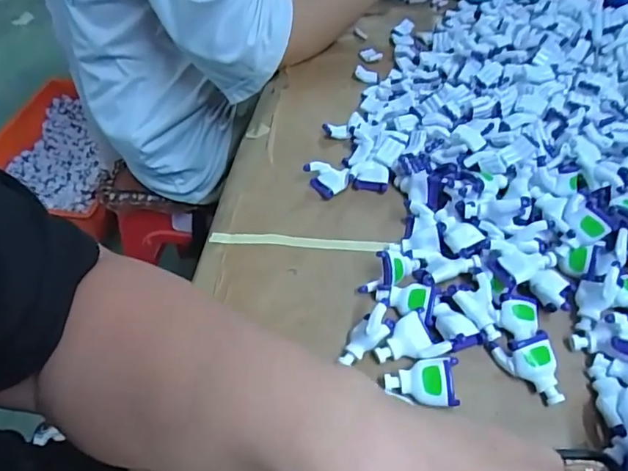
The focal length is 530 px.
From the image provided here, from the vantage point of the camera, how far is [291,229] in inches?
16.07

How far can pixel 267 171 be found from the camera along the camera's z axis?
462 mm

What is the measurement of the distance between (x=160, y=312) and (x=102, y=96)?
56.8cm

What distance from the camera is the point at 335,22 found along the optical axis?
1.962 ft

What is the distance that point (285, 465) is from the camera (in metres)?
0.202

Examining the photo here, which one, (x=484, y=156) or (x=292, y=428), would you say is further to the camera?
(x=484, y=156)

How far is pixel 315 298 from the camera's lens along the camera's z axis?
0.364 meters

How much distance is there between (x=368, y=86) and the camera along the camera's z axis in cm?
54.8

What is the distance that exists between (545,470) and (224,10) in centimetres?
48.3

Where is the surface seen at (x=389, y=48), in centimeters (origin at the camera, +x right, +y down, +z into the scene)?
(8.7, -21.6, 61.3)

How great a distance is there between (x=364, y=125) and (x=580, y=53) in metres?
0.216

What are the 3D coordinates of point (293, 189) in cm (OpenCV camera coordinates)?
(-1.7, -3.8, 44.3)

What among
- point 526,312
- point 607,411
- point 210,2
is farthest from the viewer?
point 210,2

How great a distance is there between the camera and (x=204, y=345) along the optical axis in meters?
0.260

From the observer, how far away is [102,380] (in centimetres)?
24.9

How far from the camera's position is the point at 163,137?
0.710 meters

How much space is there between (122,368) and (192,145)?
1.701 feet

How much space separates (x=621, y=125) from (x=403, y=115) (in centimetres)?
16.7

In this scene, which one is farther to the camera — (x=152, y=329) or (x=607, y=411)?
(x=607, y=411)

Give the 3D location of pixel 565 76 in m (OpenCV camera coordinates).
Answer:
(0.212, -0.134, 0.452)

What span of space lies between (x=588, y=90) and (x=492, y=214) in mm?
147

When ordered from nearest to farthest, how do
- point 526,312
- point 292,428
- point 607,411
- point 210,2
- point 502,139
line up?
point 292,428
point 607,411
point 526,312
point 502,139
point 210,2

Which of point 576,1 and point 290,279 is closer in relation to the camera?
point 290,279
